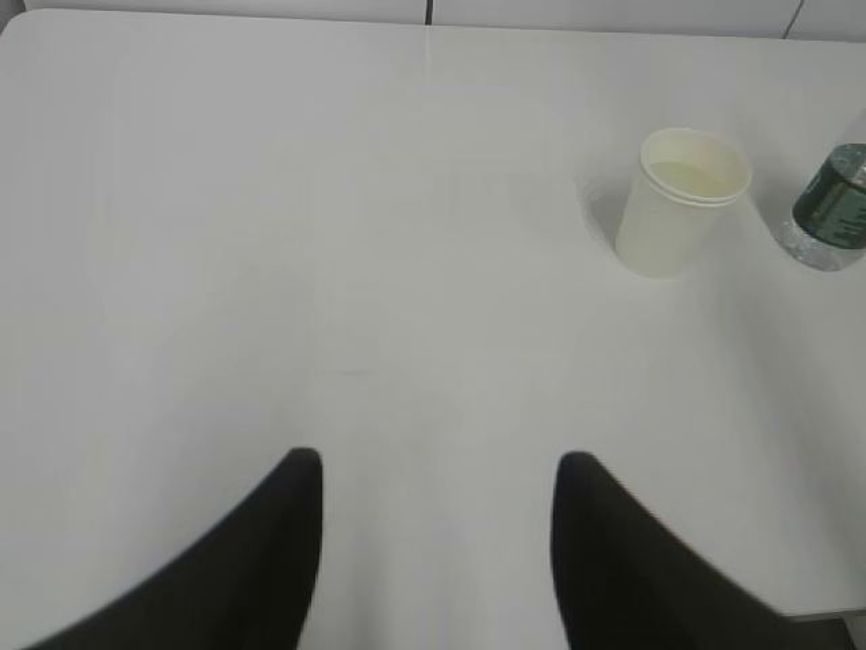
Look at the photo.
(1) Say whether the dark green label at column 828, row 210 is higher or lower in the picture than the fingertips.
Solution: higher
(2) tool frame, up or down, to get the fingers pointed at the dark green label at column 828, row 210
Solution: down
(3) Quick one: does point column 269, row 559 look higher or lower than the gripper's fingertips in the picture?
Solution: lower
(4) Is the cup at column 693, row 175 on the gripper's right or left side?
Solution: right
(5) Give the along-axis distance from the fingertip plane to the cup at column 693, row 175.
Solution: 35.7 centimetres
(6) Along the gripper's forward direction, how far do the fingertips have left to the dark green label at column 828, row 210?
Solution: 35.8 centimetres
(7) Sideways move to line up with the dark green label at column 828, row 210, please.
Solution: 27.0 centimetres right
